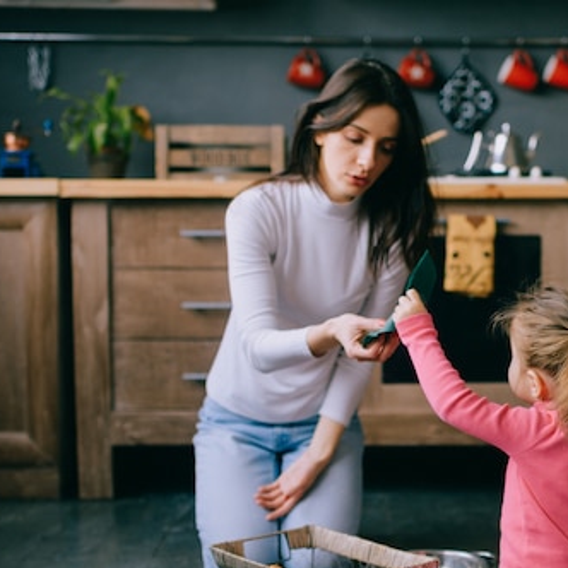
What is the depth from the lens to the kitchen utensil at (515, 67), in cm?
302.1
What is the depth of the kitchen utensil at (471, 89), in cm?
306.1
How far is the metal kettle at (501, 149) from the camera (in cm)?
293.8
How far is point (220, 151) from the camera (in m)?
2.855
